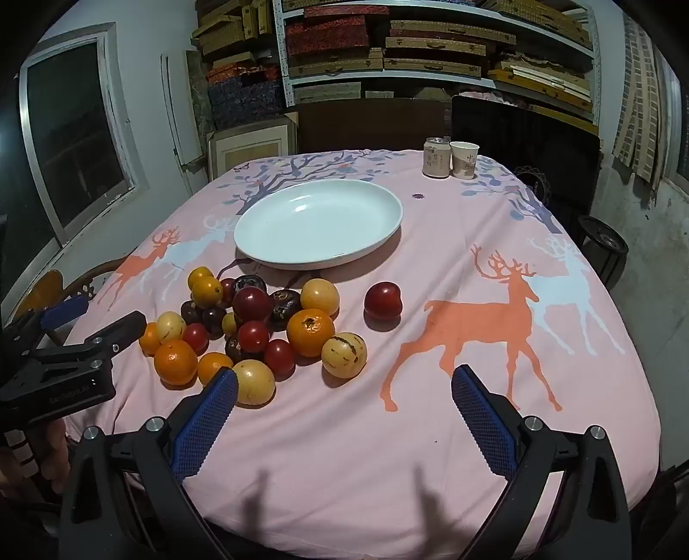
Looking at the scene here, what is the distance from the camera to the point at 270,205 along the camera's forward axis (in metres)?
0.446

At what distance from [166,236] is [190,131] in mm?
1411

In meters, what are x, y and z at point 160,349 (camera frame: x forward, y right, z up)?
(0.211, -0.184, -0.055)

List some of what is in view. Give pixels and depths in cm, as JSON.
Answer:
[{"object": "red plum", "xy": [382, 300], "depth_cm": 25.2}, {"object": "can", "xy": [436, 157], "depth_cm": 52.2}, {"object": "empty white plate", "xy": [319, 223], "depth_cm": 41.5}, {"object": "paper cup", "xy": [464, 160], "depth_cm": 51.4}]

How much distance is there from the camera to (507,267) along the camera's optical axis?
12.29 inches

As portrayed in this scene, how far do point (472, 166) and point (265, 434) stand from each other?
0.647 metres

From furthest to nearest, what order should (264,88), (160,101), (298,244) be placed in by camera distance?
(264,88), (160,101), (298,244)

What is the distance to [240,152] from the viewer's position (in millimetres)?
1398

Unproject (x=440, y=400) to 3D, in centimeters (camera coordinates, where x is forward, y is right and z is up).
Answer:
(19.9, 7.8, -8.9)

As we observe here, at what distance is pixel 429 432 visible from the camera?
0.179 metres

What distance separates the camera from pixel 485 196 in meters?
0.467

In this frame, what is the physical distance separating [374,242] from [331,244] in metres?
0.080

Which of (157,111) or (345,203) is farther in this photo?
(157,111)

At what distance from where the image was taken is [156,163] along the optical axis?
1115 millimetres

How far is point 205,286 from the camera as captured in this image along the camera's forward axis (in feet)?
0.855

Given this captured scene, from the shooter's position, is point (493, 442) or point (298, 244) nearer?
point (493, 442)

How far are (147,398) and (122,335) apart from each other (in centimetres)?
13.7

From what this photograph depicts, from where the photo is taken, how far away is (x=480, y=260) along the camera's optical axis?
320mm
